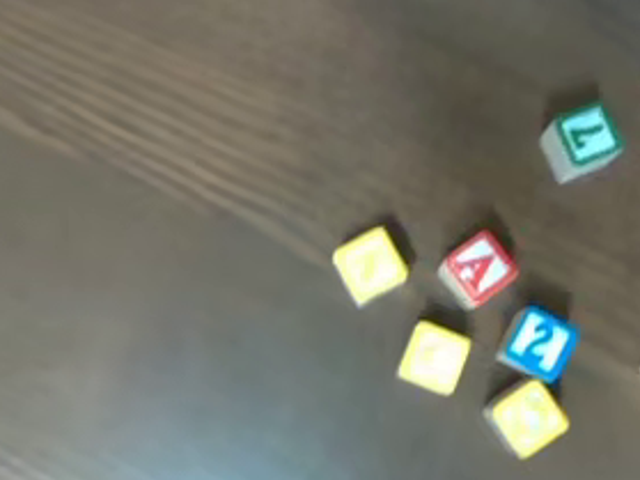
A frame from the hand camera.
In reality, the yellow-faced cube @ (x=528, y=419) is 3.3 cm wide.
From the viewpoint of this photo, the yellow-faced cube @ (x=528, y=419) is 38.0 cm away.
